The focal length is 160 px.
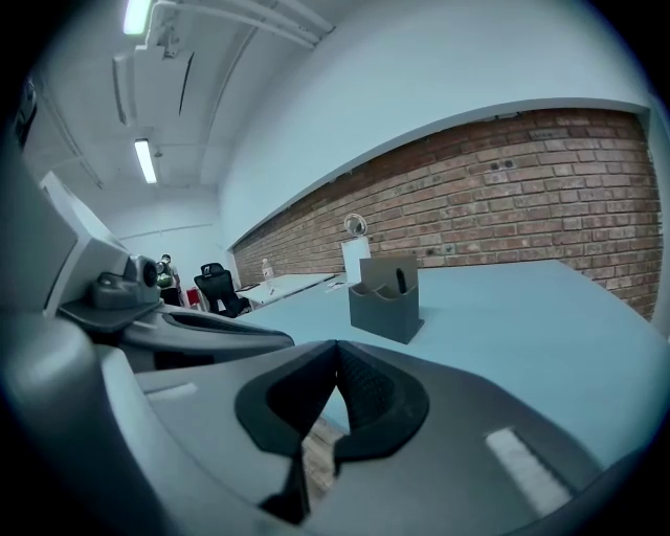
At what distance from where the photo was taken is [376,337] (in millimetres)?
313

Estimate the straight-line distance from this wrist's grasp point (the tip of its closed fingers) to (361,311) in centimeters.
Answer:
25.6

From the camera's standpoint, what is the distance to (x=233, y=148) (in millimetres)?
1874

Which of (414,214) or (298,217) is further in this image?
(298,217)

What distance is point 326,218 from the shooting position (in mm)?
1140

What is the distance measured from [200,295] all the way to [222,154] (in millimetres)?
2538

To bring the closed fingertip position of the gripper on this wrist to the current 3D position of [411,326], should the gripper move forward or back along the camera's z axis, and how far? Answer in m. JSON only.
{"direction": "forward", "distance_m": 0.173}

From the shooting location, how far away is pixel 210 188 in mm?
2816

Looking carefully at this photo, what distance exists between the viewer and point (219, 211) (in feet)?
9.796

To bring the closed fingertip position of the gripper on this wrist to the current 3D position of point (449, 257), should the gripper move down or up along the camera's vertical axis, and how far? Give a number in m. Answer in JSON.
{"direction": "up", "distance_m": 0.096}

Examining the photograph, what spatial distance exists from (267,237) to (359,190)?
1.355 meters

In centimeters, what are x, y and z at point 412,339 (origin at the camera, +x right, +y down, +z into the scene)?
(14.8, 14.4, 27.5)

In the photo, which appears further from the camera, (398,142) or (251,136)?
(251,136)

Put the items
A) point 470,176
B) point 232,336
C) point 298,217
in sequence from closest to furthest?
point 232,336
point 470,176
point 298,217

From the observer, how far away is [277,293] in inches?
36.10

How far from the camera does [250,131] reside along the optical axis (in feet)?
4.724

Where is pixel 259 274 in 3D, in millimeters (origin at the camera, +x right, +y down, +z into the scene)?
(-1192, 135, 2284)

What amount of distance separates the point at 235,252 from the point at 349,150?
10.786ft

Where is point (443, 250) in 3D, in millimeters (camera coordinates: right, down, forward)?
(513, -74, 677)

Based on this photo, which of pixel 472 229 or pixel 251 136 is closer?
pixel 472 229

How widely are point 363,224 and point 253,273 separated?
227.1cm

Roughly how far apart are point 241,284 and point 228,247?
86.7cm

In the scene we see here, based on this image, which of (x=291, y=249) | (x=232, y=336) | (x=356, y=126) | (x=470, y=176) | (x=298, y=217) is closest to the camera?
(x=232, y=336)

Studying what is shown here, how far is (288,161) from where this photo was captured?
3.572ft

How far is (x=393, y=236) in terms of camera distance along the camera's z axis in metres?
0.837

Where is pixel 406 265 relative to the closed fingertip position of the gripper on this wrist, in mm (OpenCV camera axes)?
(150, -54, 202)

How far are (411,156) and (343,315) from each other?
818mm
